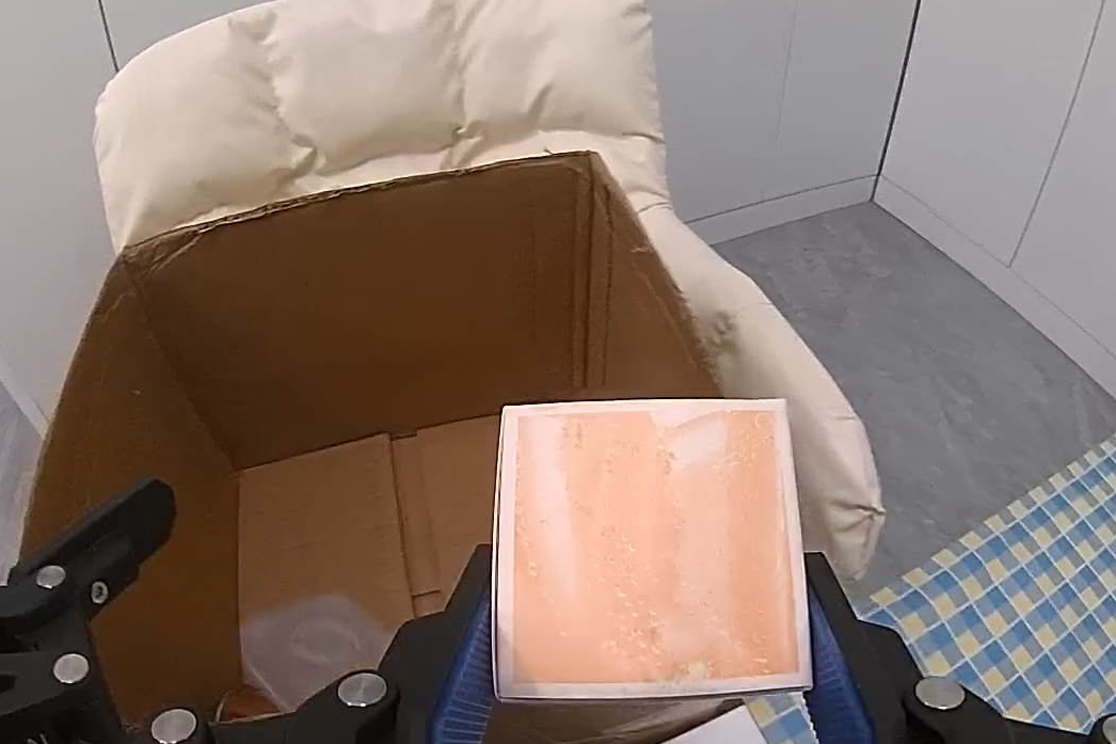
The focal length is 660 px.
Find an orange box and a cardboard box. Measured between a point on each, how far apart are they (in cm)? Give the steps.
Orange box: at (648, 524), depth ≈ 10.4 cm
Cardboard box: at (316, 365), depth ≈ 40.0 cm
Offset in the image plane ≈ 22.3 cm
Depth offset = 40.0 − 10.4 = 29.6 cm
Distance = √(offset in the image plane² + depth offset²) = √(22.3² + 29.6²) = 37.1 cm
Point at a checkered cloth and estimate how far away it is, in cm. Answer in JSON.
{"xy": [1098, 587], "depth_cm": 36.8}
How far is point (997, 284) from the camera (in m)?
1.329
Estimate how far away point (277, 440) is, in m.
0.434
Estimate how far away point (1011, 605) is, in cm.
36.3
